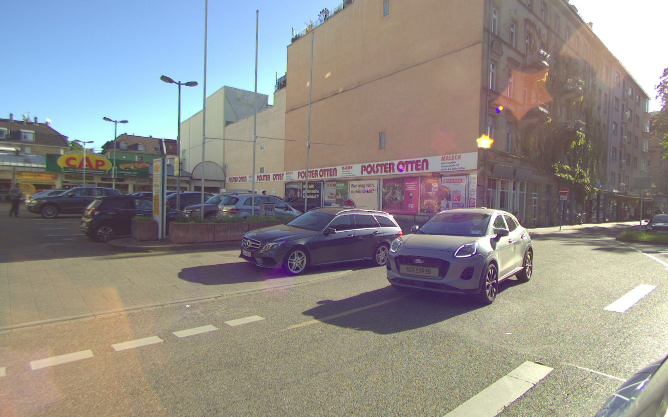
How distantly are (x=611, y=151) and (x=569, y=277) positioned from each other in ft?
143

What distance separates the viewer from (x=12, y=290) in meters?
6.07

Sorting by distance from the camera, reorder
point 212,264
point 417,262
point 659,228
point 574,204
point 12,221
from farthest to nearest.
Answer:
point 574,204 → point 659,228 → point 12,221 → point 212,264 → point 417,262

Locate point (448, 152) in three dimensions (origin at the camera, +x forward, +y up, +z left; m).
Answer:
(24.29, 3.46, -7.39)

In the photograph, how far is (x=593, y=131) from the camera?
122 ft

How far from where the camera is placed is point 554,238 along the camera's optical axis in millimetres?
18550

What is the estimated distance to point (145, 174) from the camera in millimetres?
48991

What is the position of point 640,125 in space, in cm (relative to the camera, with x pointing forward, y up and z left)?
(5205, 1093, -4217)

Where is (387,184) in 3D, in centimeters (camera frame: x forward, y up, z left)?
(2854, 174, -406)

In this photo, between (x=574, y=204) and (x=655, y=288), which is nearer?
(x=655, y=288)

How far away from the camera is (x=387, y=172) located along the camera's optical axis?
28.8 m

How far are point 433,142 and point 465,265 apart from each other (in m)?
20.6

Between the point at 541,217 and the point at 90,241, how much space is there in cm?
3029

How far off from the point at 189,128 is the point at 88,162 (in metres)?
32.6

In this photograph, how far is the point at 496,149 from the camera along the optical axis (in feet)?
78.1

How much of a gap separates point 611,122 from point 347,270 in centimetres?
4631

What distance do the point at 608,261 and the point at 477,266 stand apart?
7.56 metres

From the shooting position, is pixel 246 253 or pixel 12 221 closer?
pixel 246 253

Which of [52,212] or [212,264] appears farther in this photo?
[52,212]

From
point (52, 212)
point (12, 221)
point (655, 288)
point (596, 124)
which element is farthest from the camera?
point (596, 124)

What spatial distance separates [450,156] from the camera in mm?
24139

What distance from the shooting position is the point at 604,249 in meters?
14.2

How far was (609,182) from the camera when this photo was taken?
4224cm
